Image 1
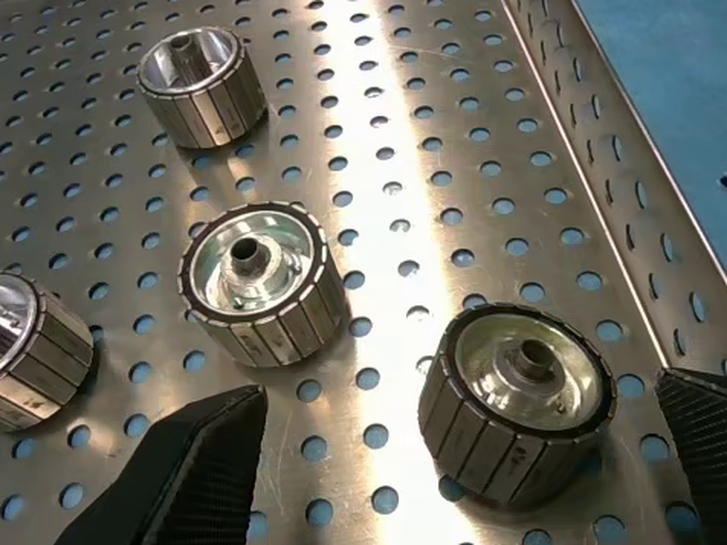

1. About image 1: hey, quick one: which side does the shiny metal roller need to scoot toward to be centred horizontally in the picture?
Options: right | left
right
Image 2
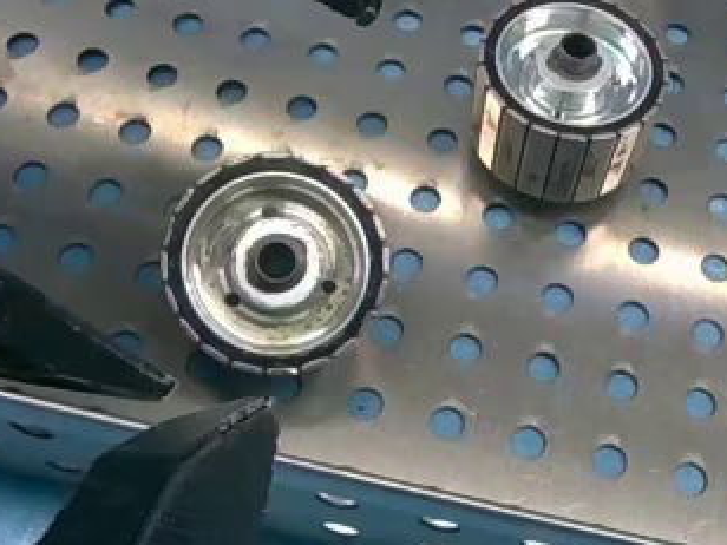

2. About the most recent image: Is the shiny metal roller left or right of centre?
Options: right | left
right
